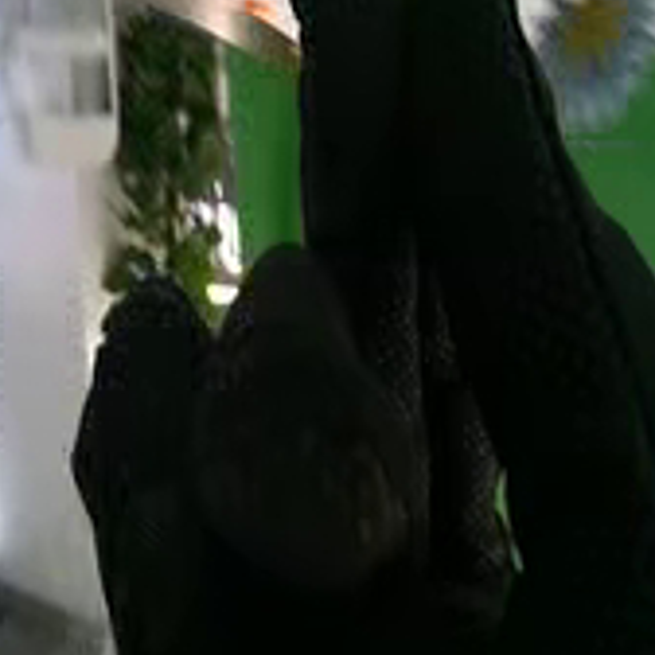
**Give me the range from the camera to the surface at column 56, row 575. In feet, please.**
Maybe 8.5 ft.

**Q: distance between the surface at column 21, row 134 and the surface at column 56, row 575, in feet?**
4.8 ft

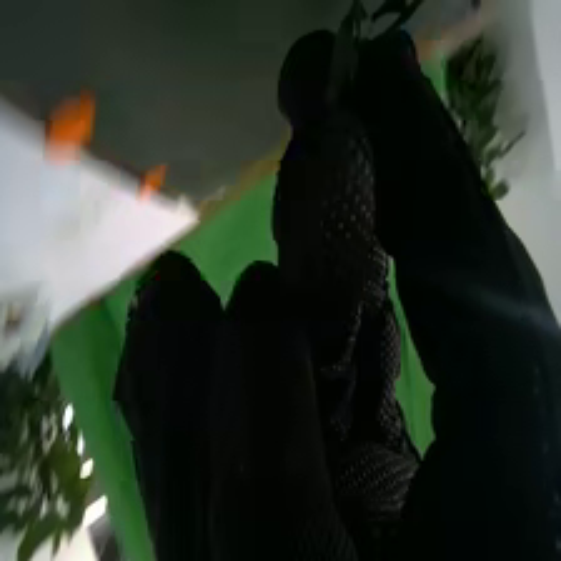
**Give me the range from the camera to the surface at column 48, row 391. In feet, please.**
Maybe 7.8 ft.

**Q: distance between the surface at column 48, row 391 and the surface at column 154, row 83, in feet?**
9.9 ft

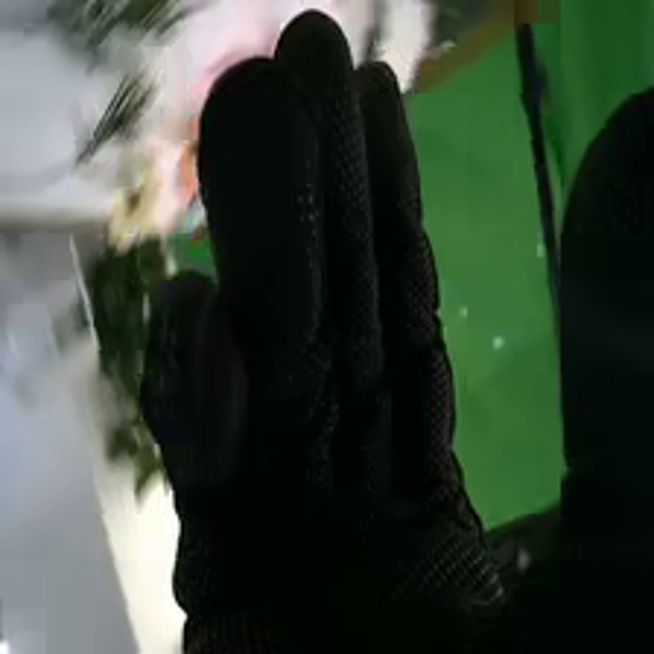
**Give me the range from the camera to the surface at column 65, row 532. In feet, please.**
Maybe 7.7 ft.

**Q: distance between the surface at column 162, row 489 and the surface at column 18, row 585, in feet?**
3.2 ft

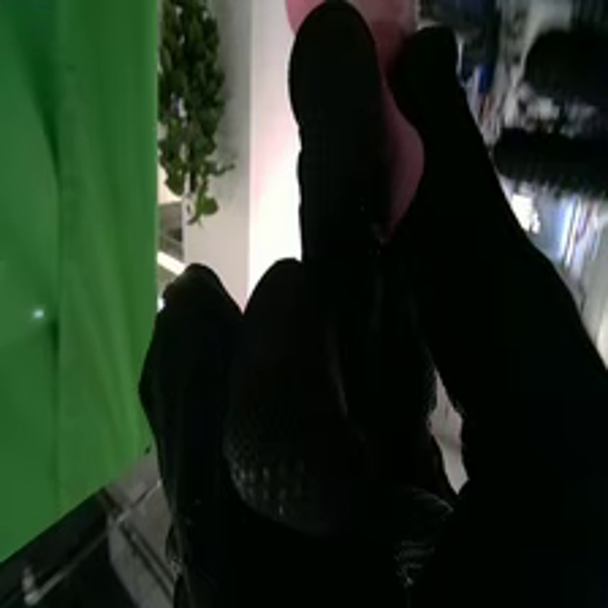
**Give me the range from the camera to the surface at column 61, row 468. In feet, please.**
Maybe 3.5 ft.

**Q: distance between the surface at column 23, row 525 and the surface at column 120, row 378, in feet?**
1.2 ft

